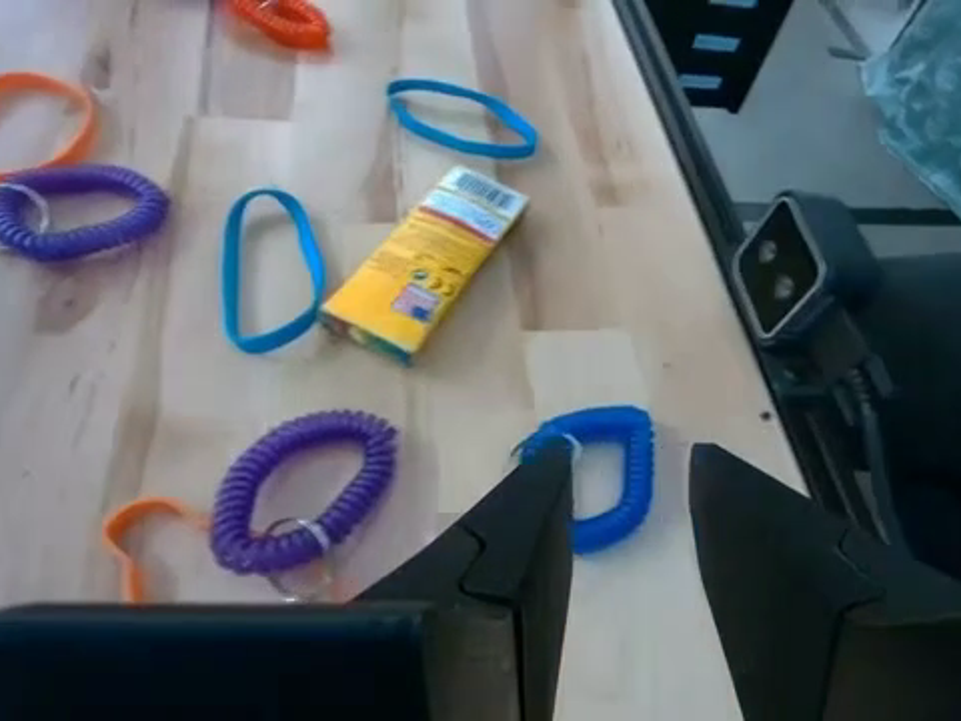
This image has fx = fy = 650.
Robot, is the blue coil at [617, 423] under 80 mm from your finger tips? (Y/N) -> N
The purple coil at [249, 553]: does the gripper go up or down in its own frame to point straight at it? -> Down
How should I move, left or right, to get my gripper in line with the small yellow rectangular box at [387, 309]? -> Left
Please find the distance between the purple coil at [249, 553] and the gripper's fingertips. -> About 119 mm
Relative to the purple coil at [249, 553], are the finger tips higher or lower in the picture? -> Higher
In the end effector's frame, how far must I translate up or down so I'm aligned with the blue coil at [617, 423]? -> Down: 40 mm
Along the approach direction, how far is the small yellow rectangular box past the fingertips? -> About 122 mm
